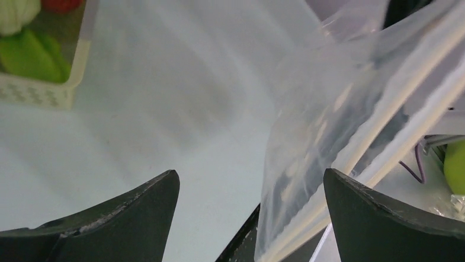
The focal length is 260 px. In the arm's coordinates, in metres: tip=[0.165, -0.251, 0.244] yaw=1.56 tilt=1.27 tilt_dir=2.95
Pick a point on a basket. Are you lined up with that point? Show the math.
Basket: at (23, 90)
Where the gripper would land if it went straight down: (167, 210)
Offset right in the image ~ -0.166 m
Offset up in the image ~ 0.106 m
Image right, in the arm's axes = (cos(yaw), sin(yaw)) = (cos(1.56), sin(1.56)) = (0.011, 1.000)
Image up, in the arm's axes = (-sin(yaw), cos(yaw)) = (-1.000, 0.011)
Move = offset right * image right + offset up * image up = -0.166 * (0.011, 1.000) + 0.106 * (-1.000, 0.011) = (-0.108, -0.165) m
Target = tip + move = (0.165, -0.251) + (-0.108, -0.165) = (0.057, -0.416) m
Distance to move = sqrt((-0.108)**2 + (-0.165)**2) = 0.197 m
Lined up (within 0.02 m)? 0.197 >= 0.02, so no
